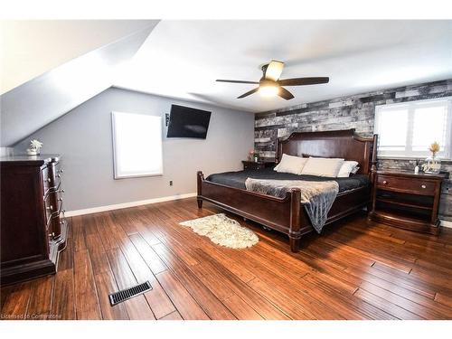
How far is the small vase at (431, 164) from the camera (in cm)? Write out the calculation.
Endpoints: (421, 165), (441, 165)
Physical size ≈ 29.6 cm
Size in the image = 441 - 421 = 20 px
Focal length ≈ 190 px
Distance from the camera = focal length * physical size / size in the image = 190 * 29.6 / 20 = 281.2 cm
